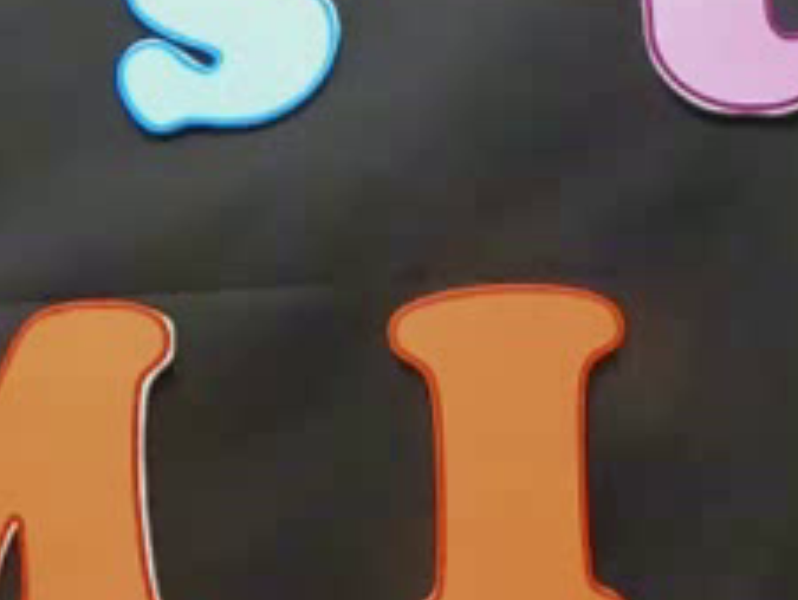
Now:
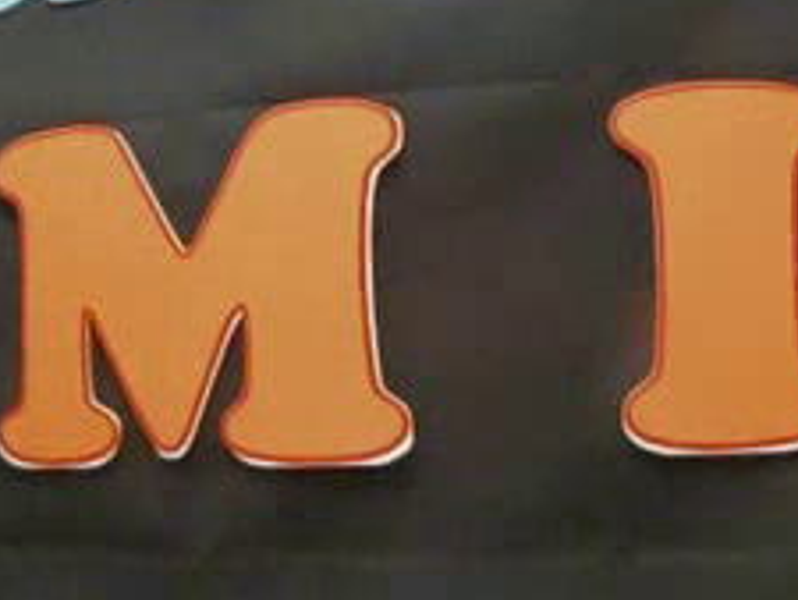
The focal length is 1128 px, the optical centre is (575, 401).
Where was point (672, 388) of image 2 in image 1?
out of view
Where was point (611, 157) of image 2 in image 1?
[390, 368]
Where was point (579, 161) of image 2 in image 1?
[356, 373]
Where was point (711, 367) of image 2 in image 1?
[493, 586]
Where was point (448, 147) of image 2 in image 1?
[221, 355]
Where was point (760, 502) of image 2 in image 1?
out of view
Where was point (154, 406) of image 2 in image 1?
out of view
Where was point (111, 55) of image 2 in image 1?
out of view
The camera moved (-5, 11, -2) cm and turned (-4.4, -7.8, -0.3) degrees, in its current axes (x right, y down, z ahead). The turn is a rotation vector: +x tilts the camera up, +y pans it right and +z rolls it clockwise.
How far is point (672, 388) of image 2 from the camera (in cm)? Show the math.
Match in image 1: out of view, so can't triangulate
Depth by eye ≈ 80.4 cm
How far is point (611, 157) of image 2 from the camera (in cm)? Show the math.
Match in image 1: (390, 368)
Lens distortion: too large to triangulate
Depth by eye ≈ 80.7 cm
